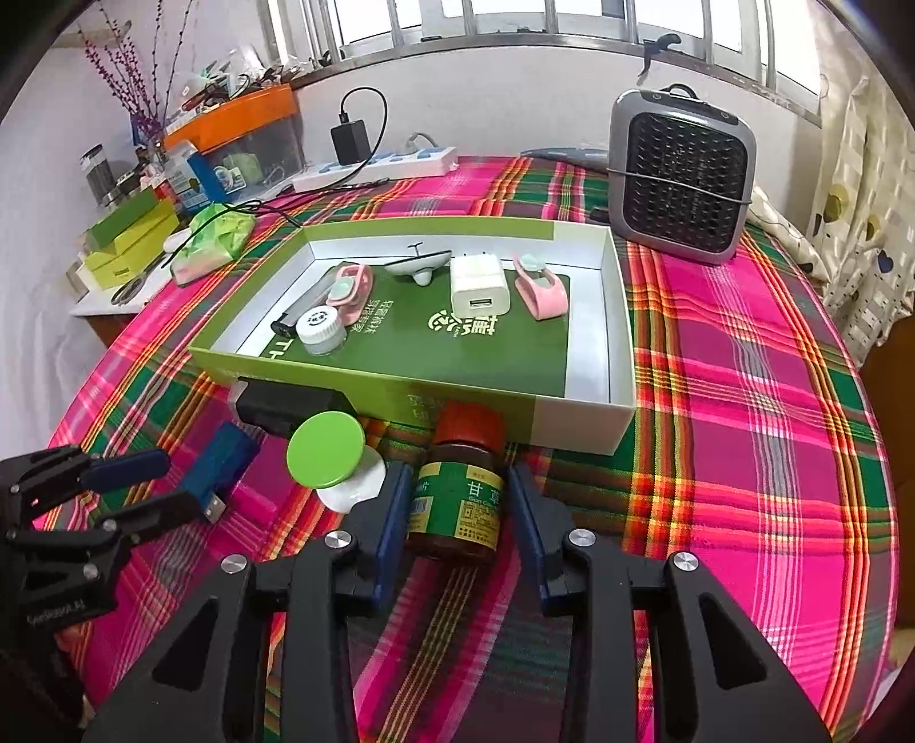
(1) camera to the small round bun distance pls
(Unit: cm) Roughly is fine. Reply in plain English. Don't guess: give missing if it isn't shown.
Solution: missing
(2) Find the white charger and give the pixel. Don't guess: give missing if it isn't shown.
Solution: <479, 286>
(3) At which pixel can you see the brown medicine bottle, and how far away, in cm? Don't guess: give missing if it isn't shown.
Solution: <461, 495>, 11 cm
